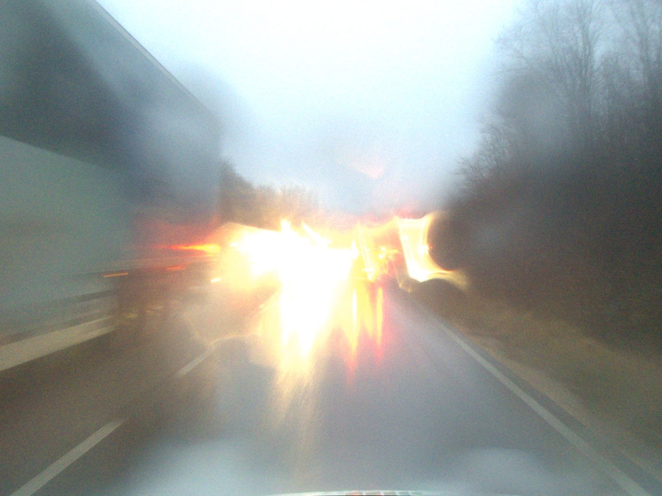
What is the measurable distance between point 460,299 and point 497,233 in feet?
41.5

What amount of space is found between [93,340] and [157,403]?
1620 millimetres

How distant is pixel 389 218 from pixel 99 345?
2596 inches

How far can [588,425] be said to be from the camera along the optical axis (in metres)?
6.14

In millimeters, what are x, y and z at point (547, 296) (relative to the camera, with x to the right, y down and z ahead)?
(7793, 1667, 23714)

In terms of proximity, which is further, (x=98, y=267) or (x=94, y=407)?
(x=98, y=267)

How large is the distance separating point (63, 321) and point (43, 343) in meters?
0.28

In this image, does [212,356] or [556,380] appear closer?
[556,380]

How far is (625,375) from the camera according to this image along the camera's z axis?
7.66 metres

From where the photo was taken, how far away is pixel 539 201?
33088mm

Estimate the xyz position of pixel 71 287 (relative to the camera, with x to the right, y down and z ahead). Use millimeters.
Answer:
(-2641, 384, 6961)

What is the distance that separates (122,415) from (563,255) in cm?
1767

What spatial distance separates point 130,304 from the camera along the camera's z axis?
29.3ft

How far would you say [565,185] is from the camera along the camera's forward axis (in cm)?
2704

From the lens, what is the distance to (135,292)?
29.2 ft

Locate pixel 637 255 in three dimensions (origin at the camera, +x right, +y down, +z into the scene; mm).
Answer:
(7563, 178, 16135)

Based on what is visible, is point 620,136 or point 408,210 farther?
point 408,210

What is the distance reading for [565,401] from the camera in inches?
274

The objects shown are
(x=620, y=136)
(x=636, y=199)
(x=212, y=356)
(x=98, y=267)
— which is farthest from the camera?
(x=620, y=136)

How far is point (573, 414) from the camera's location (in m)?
6.50

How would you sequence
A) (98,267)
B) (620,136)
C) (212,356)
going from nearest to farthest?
1. (98,267)
2. (212,356)
3. (620,136)

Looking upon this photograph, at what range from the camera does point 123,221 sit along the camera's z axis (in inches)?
329

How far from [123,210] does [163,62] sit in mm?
2772
